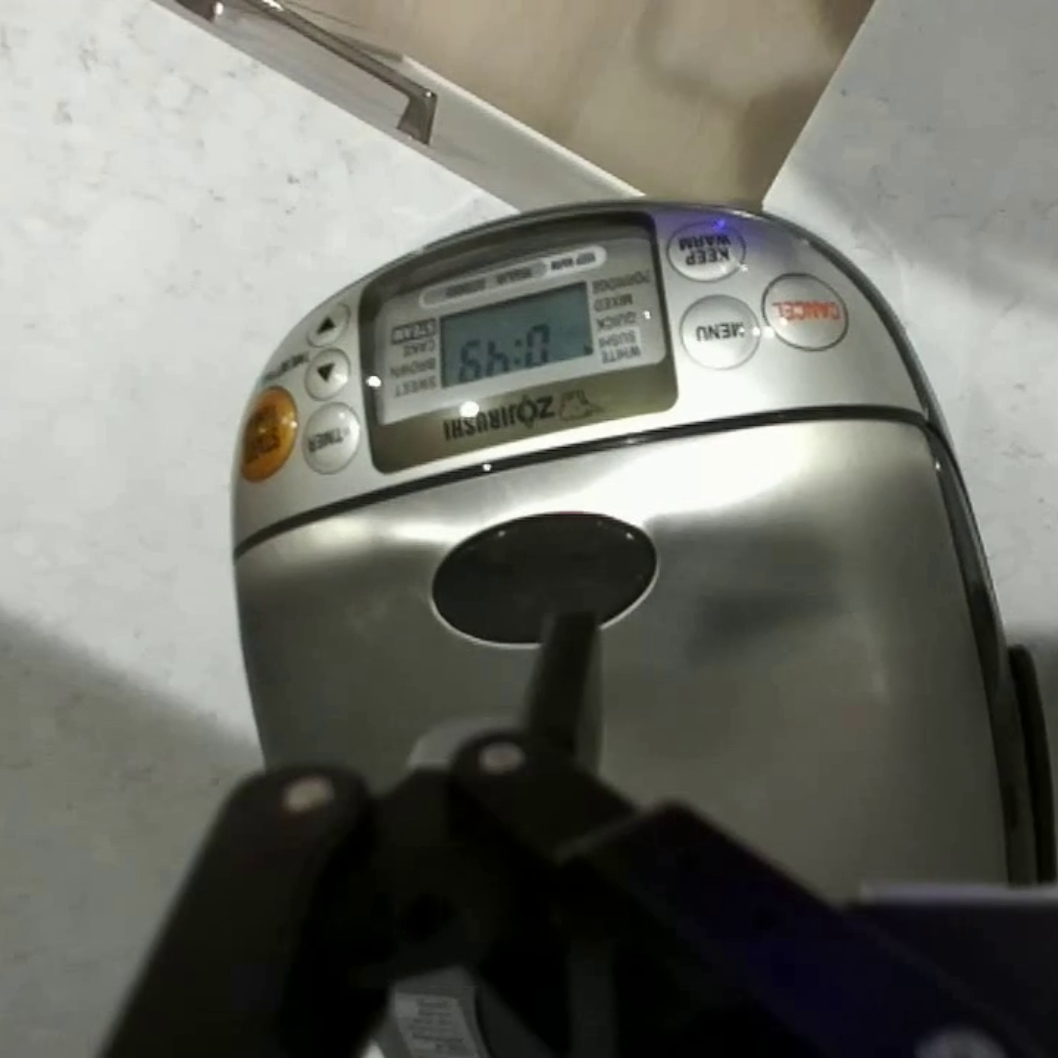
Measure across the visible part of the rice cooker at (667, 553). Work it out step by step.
Physical span ~ 20.5 cm
Edge pixels: (238, 593), (973, 526)
Span in pixels = sqrt((973 - 238)**2 + (593 - 526)**2) = 738 px
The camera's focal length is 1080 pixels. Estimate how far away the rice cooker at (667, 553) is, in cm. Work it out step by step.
Distance = focal length * physical span / span in pixels = 1080 * 20.5 / 738 = 30.0 cm
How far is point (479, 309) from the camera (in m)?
0.29
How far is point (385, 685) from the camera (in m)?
0.28
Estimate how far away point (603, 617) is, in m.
0.27
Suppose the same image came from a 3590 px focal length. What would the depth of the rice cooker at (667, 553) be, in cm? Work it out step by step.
Distance = focal length * physical span / span in pixels = 3590 * 20.5 / 738 = 99.7 cm
